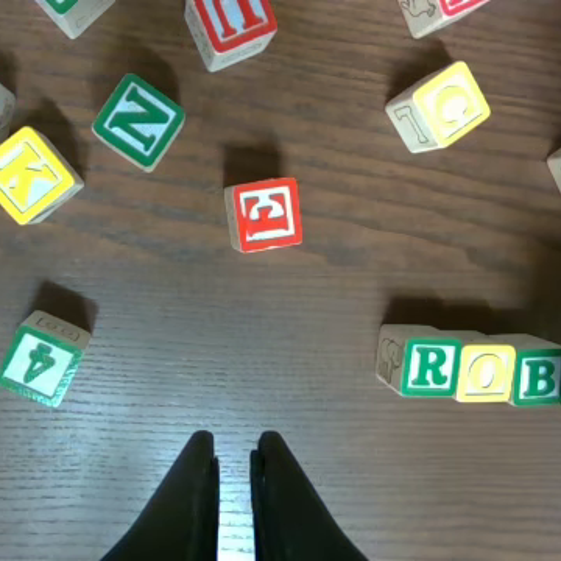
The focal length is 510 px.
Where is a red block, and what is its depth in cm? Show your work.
Position in the image: (264, 214)
Edges: (259, 181), (270, 249)
Size in the image = √((270 - 259)² + (249 - 181)²) = 69 px
True size ≈ 3.0 cm
Depth = focal length × true size / size in the image = 510 × 3.0 / 69 = 22.2 cm
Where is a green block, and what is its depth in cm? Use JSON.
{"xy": [45, 362], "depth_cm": 22.2}
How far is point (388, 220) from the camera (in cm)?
26.7
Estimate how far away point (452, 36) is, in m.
0.259
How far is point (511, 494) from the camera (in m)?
0.303
